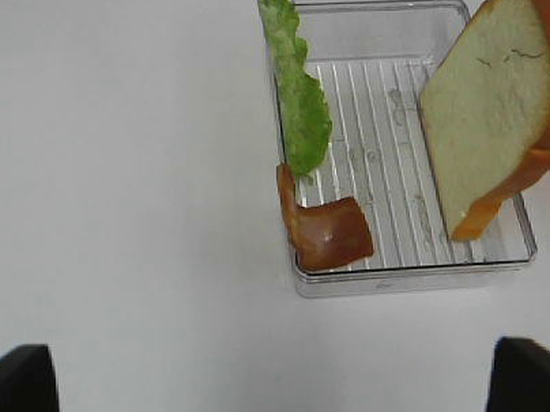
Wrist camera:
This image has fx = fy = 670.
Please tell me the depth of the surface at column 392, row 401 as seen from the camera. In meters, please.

About 0.375 m.

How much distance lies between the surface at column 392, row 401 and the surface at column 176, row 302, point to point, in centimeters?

About 13.5 cm.

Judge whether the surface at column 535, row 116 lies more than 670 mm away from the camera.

No.

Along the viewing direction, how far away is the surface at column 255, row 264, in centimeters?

About 40.6 cm.

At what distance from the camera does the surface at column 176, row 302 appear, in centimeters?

About 39.2 cm.

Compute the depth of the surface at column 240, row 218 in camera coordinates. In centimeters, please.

About 42.0 cm.

